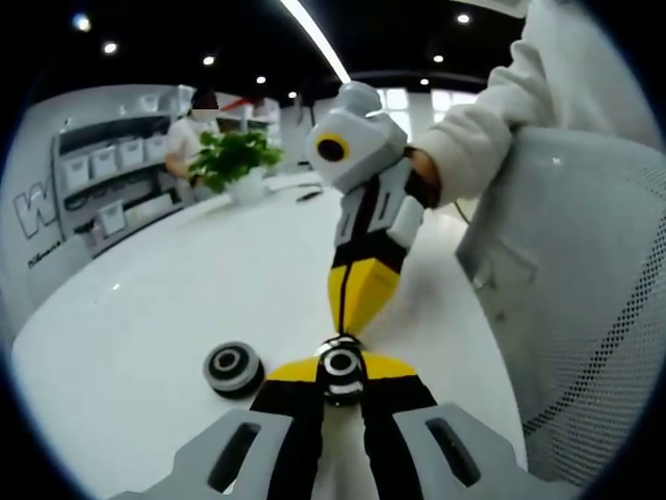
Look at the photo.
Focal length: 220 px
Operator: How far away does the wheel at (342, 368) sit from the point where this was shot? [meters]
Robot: 0.122
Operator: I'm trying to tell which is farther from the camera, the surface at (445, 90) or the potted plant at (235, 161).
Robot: surface at (445, 90)
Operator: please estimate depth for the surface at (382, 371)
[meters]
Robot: 0.086
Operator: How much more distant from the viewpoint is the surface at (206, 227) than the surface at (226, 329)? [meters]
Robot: 0.356
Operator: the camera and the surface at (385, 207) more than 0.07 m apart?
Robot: Yes
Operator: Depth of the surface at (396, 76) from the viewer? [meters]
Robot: 3.592
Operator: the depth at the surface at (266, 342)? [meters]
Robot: 0.165
